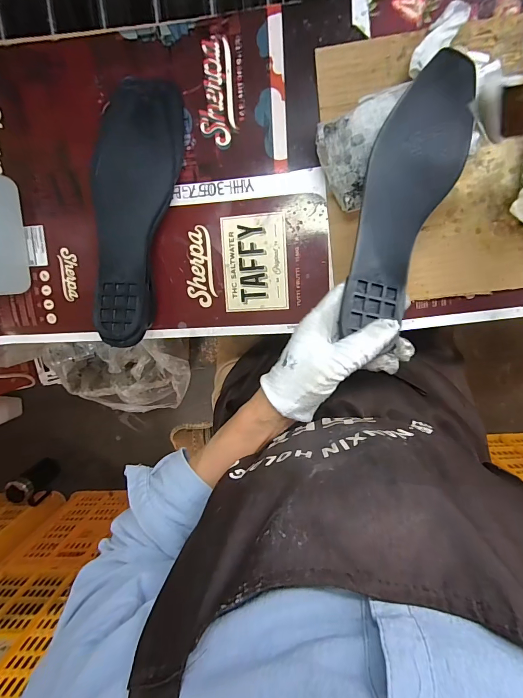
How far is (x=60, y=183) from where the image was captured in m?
0.40

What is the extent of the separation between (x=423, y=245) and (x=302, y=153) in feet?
0.52

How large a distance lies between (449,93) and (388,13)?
0.446 ft

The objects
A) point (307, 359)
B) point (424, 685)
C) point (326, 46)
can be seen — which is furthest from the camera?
point (326, 46)

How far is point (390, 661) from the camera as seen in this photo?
0.423 ft

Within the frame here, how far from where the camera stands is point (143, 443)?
130.5 centimetres

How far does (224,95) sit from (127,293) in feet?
0.77

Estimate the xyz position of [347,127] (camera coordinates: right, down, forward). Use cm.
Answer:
(7.4, -19.2, 30.5)

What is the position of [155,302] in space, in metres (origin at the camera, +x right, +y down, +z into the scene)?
(-0.125, -0.054, 0.416)

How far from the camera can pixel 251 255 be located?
39.5 cm

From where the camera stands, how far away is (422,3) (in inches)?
13.39

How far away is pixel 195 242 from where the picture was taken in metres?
0.40

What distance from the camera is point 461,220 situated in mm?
361

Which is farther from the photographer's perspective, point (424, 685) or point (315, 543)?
point (315, 543)

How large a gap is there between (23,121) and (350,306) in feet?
1.39

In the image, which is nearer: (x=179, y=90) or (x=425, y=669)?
(x=425, y=669)

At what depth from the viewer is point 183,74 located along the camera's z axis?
0.38 meters

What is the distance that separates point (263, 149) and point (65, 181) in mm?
228

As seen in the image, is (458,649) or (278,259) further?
(278,259)

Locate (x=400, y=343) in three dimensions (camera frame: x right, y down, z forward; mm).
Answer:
(117, -5, 298)

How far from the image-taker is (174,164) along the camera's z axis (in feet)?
1.24

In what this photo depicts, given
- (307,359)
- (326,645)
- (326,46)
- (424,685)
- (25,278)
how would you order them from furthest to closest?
(25,278)
(326,46)
(307,359)
(326,645)
(424,685)

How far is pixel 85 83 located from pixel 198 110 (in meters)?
0.13
